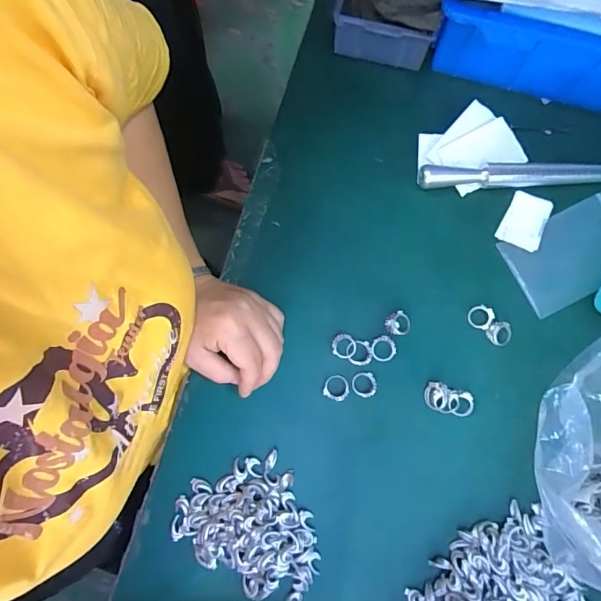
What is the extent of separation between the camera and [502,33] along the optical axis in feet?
1.20

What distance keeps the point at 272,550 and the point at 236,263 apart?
0.25 metres

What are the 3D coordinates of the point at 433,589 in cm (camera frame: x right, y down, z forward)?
(11.0, 24.0, 35.8)

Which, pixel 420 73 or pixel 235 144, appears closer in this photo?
pixel 420 73

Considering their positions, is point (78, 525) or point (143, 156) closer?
point (78, 525)

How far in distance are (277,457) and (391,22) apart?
40.5 cm

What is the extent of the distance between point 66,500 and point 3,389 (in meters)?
0.10

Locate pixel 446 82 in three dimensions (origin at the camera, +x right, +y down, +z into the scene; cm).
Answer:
(14.9, -22.2, 43.9)

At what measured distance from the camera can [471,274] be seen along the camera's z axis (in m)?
0.41

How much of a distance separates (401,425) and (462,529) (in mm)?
100

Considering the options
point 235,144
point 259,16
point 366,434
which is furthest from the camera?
point 259,16

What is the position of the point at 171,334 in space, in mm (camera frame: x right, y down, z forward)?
(-88, 23, 294)

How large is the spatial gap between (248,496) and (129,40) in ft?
1.11

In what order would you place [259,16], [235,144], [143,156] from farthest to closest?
[259,16], [235,144], [143,156]

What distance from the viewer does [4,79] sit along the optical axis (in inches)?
6.32

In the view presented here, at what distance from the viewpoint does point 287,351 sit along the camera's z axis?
39.4 centimetres

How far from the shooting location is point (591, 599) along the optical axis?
0.36m

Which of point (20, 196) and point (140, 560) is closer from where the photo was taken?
point (20, 196)

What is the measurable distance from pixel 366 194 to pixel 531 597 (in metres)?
0.37

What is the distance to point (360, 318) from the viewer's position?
39.6 centimetres

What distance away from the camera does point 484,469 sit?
376 mm

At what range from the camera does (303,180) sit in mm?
422

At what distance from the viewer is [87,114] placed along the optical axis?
0.20m
